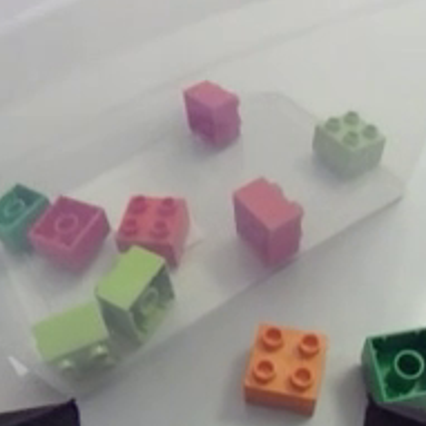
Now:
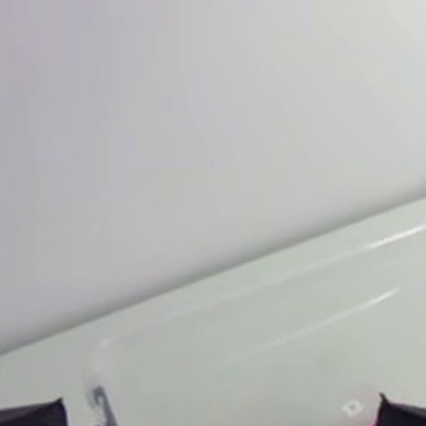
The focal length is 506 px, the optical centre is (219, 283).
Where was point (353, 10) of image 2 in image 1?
out of view
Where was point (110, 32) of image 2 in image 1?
out of view
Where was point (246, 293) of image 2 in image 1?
out of view
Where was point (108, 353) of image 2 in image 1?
out of view
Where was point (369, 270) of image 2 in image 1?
out of view
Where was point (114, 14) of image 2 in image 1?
out of view
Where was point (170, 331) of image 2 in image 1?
out of view
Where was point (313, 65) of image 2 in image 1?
out of view
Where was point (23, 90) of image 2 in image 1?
out of view
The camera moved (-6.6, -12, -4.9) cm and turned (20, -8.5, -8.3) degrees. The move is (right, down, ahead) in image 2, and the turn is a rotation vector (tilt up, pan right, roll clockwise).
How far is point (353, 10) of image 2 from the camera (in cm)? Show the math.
Same point in image 1: out of view, so can't triangulate
Estimated depth ≈ 55.9 cm
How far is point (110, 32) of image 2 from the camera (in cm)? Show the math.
Same point in image 1: out of view, so can't triangulate
Estimated depth ≈ 44.5 cm
